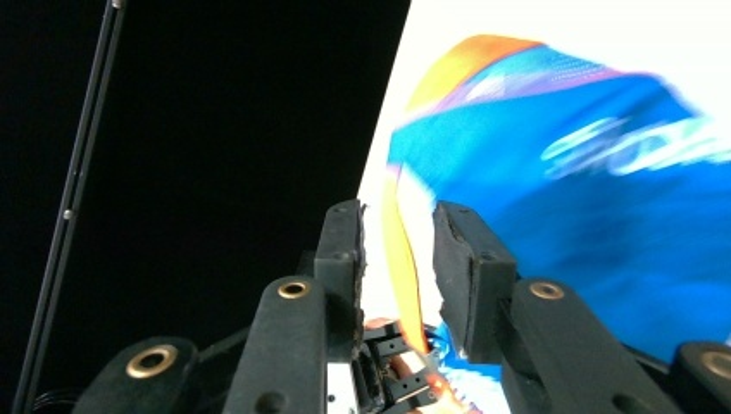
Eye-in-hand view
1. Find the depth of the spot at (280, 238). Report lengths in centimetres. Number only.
125.3
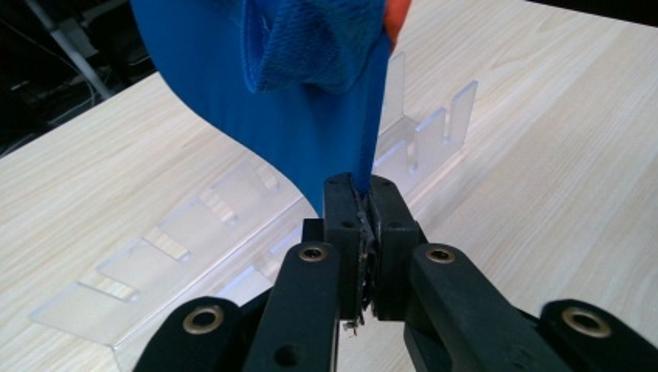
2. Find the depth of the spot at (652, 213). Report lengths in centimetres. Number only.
22.4
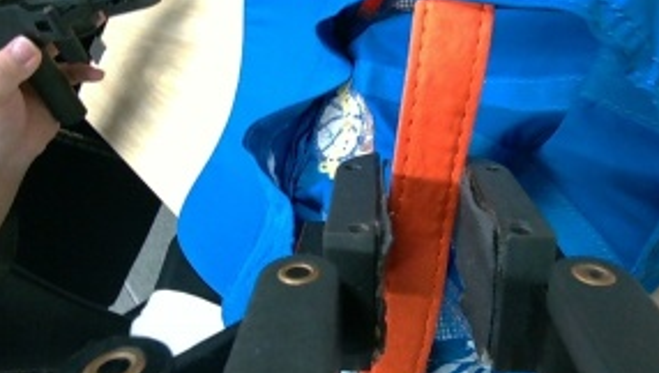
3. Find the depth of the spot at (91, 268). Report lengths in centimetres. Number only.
142.8
